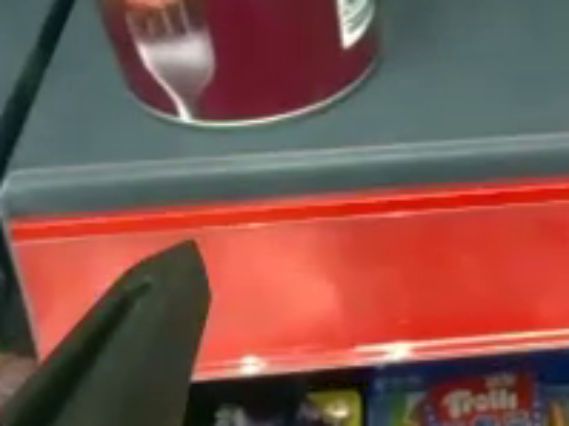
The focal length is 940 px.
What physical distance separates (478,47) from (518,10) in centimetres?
2.2

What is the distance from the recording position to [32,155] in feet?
0.784

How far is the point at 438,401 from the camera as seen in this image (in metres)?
0.608

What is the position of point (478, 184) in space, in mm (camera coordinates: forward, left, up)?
(211, -44, 7)

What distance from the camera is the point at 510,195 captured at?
8.12 inches

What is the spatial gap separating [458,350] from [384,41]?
0.088 metres

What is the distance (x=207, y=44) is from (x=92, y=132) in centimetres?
3.8

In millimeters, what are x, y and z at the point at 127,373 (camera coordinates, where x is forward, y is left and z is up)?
(105, 16, -17)

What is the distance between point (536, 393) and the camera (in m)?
0.601

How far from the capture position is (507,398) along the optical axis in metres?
0.600

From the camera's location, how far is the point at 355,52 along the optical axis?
0.235 meters

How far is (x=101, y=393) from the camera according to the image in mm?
102

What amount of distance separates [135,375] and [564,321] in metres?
0.131

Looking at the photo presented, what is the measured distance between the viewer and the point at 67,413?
0.099 metres

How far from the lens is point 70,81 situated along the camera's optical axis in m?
0.262

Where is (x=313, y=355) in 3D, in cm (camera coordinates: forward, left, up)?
(22.0, -0.7, -3.3)

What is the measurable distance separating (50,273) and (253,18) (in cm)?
7.2
